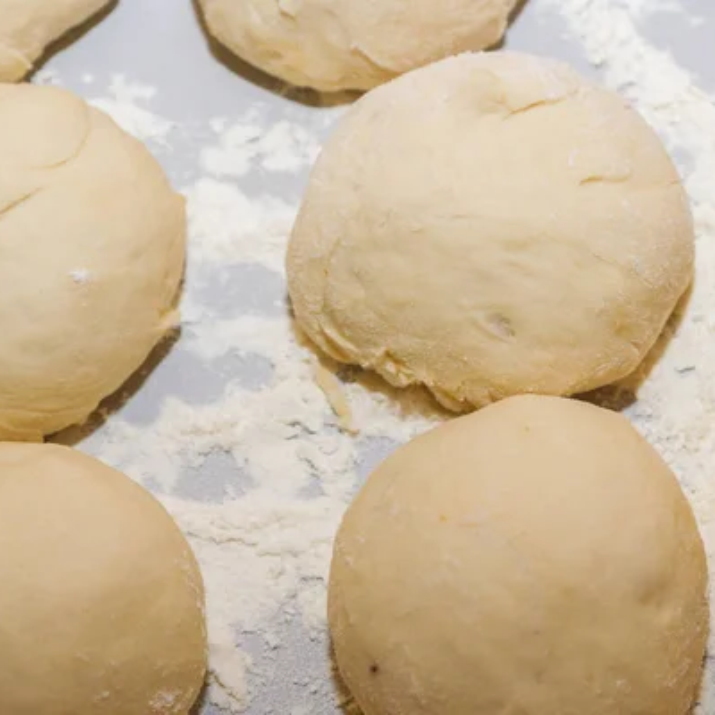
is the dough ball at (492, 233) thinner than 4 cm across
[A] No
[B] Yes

A

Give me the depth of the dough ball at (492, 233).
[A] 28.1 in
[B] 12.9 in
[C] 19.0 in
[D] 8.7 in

C

